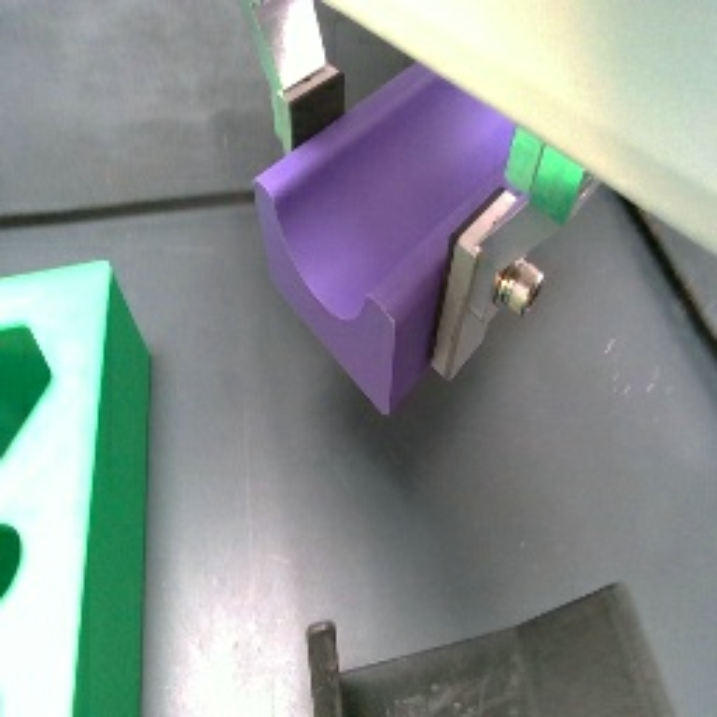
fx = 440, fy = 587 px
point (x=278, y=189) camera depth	14 centimeters
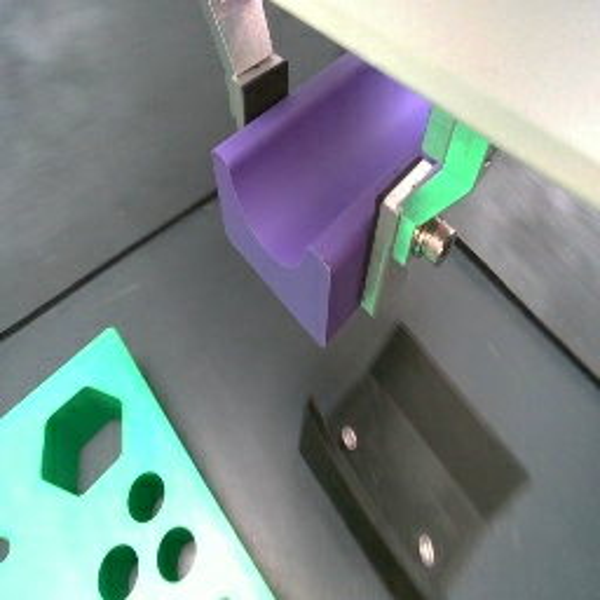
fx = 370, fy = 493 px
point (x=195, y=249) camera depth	36 centimeters
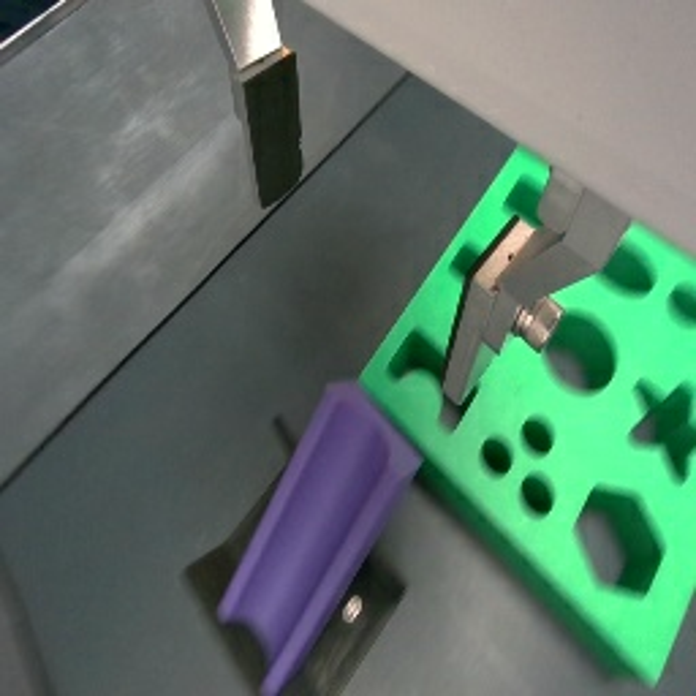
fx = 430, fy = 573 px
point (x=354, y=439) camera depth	26 centimeters
